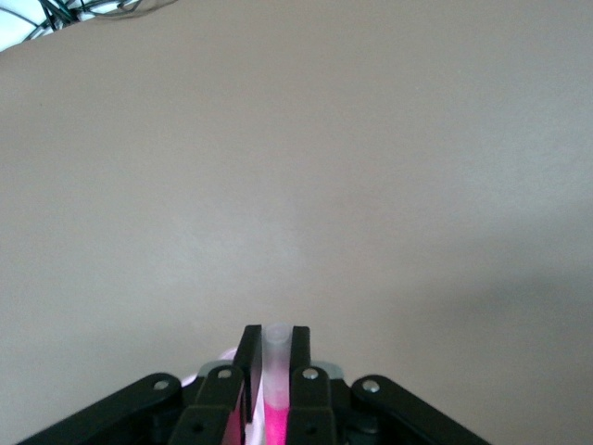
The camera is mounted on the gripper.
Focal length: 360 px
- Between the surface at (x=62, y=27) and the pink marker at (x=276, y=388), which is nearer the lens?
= pink marker at (x=276, y=388)
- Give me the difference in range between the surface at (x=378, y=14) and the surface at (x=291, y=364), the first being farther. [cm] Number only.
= 27.9
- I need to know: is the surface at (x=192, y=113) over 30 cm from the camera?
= Yes.
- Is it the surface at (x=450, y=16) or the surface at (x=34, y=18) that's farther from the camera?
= surface at (x=34, y=18)
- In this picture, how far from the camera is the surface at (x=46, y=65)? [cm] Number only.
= 48.0
